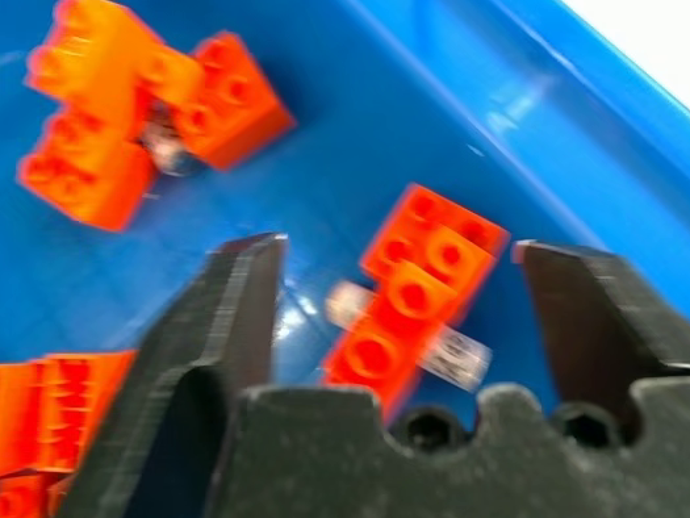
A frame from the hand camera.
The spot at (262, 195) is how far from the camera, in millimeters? Around 186 mm.
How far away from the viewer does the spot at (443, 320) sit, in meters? Roughly 0.138 m.
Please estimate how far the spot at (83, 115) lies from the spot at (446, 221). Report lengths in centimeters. About 12.4 cm.
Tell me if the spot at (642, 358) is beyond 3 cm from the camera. Yes
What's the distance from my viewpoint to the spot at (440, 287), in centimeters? Estimated at 13.4 cm.
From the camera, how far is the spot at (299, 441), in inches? That's 2.2 in.
